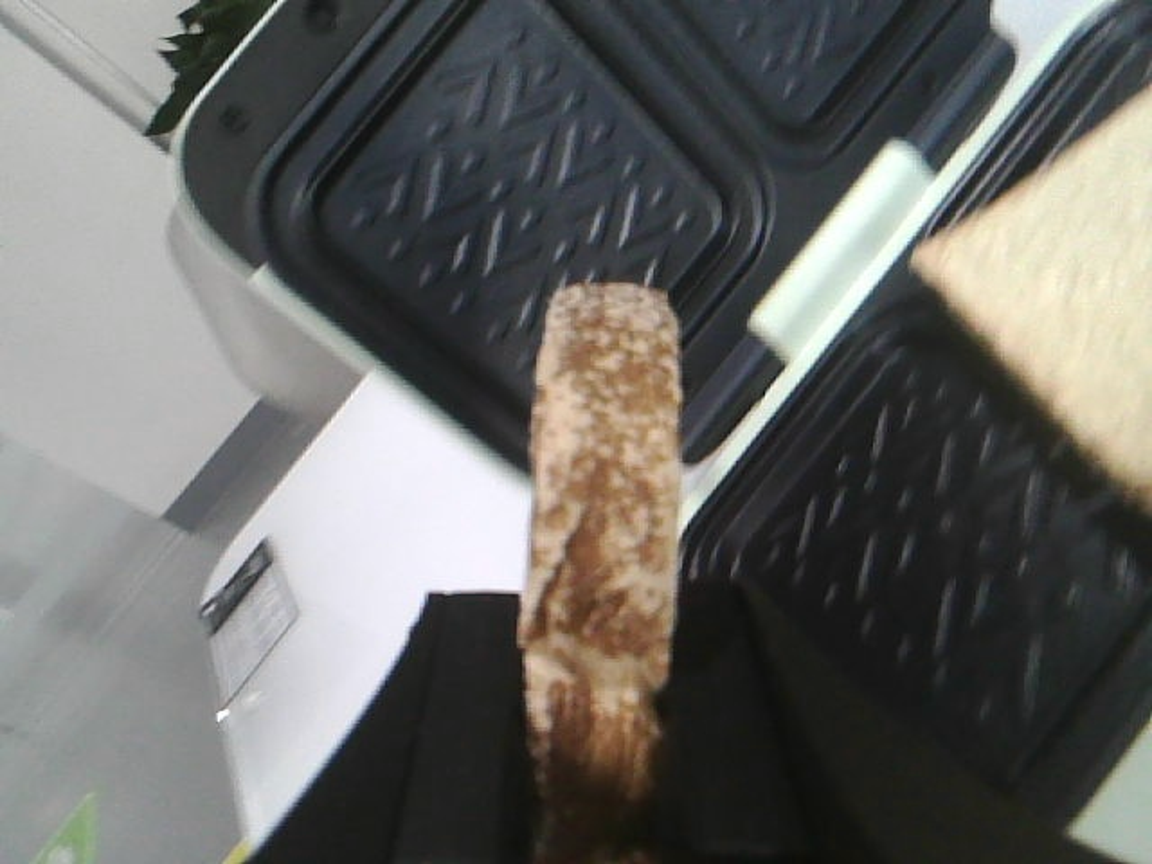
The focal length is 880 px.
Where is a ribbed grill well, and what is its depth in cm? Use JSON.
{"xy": [900, 522], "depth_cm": 24.0}
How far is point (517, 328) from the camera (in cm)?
27.6
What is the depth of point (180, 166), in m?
0.233
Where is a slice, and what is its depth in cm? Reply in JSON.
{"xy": [603, 542], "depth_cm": 9.5}
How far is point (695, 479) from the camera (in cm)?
29.6
